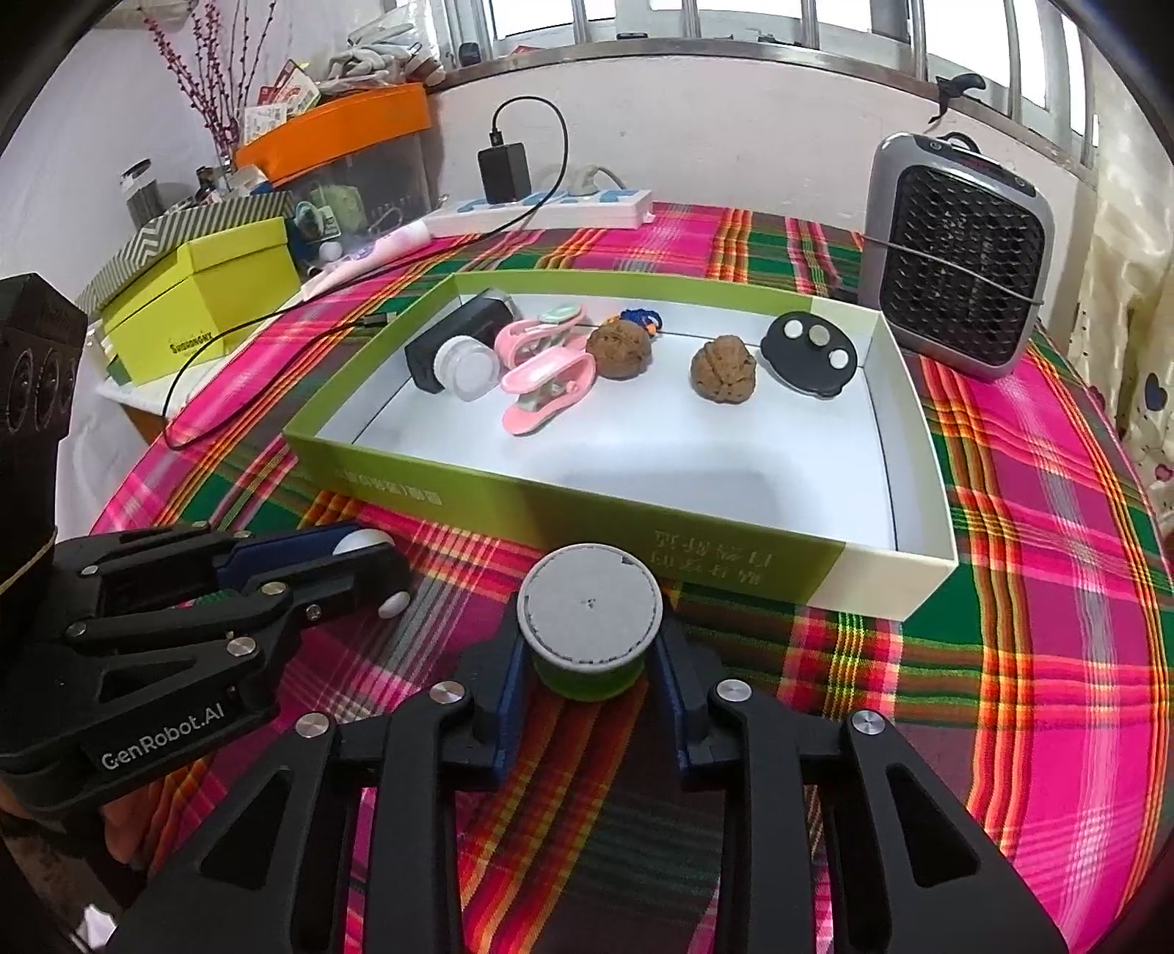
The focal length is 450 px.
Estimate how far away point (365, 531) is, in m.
0.14
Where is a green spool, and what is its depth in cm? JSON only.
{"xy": [589, 613], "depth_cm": 10.0}
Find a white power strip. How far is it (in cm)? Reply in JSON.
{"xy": [544, 202], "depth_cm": 38.3}
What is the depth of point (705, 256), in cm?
31.0
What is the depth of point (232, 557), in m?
0.11
